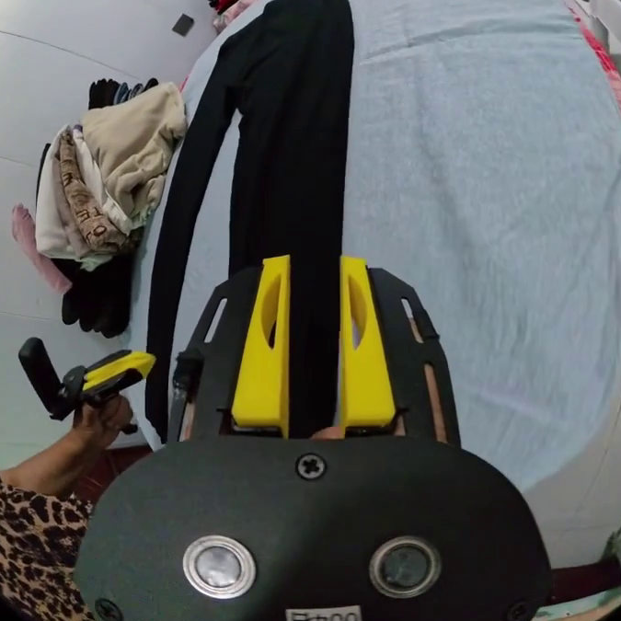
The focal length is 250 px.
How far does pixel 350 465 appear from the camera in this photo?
5.0cm

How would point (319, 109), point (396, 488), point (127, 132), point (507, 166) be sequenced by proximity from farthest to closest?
point (127, 132)
point (319, 109)
point (507, 166)
point (396, 488)

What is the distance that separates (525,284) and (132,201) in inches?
30.78

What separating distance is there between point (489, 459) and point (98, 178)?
2.921 feet

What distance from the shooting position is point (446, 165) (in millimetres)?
168

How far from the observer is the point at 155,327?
0.528 meters

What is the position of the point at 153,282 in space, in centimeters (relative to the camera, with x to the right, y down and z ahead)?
(-38.0, -5.6, 54.8)

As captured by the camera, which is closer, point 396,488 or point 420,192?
point 396,488

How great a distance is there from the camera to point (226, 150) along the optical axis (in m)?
0.379

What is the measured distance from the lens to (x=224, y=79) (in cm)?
41.5

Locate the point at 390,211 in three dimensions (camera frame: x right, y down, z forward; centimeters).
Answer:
(7.0, -8.5, 20.3)

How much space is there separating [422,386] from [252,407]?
0.048 metres

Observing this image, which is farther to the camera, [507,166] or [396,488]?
[507,166]

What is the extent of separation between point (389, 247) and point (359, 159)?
0.100 m

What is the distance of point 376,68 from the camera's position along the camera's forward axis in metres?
0.200

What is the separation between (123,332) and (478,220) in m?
0.985

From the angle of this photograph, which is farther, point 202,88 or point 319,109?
point 202,88

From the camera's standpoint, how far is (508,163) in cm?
13.6

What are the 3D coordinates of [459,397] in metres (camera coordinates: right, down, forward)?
(0.110, 0.068, 0.168)

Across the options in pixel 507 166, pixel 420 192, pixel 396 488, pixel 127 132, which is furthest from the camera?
pixel 127 132

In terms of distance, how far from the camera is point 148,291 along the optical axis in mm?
574

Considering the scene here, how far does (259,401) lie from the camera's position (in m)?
0.067

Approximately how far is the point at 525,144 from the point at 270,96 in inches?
13.98
